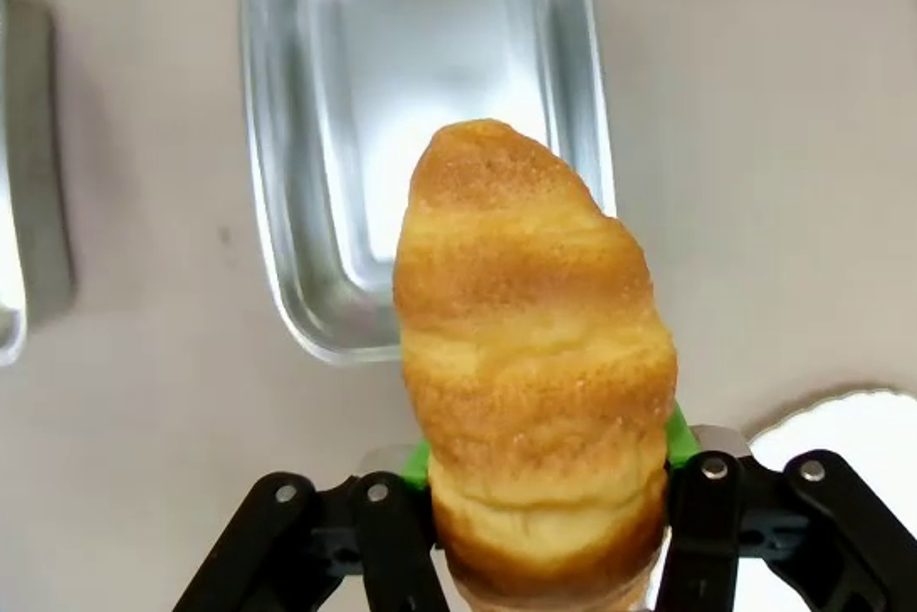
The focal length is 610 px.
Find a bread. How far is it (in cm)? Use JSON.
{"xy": [539, 357], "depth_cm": 10.0}
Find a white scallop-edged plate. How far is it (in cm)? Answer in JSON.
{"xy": [906, 449], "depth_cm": 28.9}
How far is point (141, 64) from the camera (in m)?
0.250
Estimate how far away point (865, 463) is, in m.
0.290
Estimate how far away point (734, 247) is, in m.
0.279
